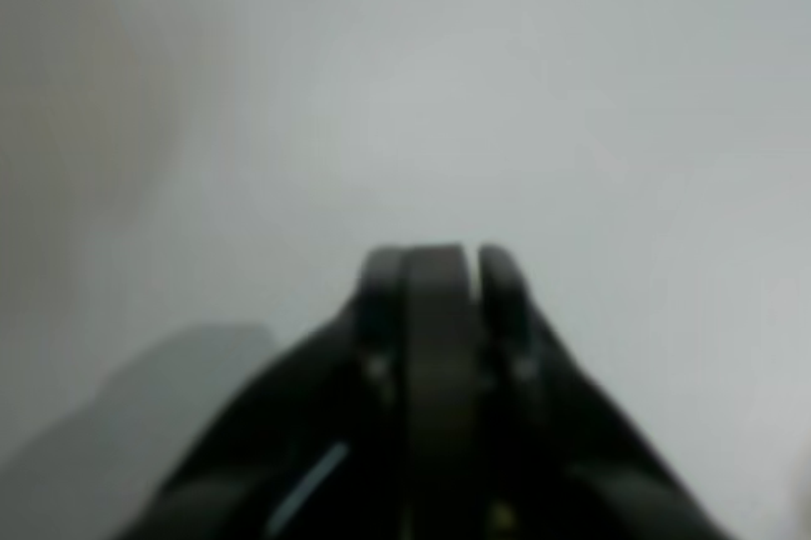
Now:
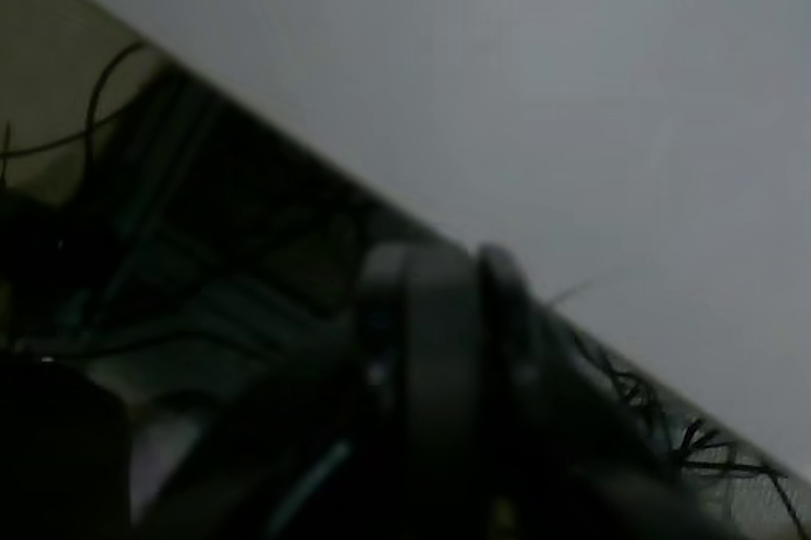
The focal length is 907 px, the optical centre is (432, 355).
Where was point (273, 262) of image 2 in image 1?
hidden
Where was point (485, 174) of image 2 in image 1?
out of view
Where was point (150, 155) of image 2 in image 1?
out of view
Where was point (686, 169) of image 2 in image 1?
out of view
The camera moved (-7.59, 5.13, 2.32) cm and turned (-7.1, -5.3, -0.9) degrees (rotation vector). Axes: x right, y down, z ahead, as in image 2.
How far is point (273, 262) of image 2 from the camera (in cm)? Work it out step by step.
In image 1: hidden, so can't triangulate
Depth: about 91.7 cm
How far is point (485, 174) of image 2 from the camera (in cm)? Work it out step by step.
In image 1: out of view, so can't triangulate
Depth: about 15.8 cm
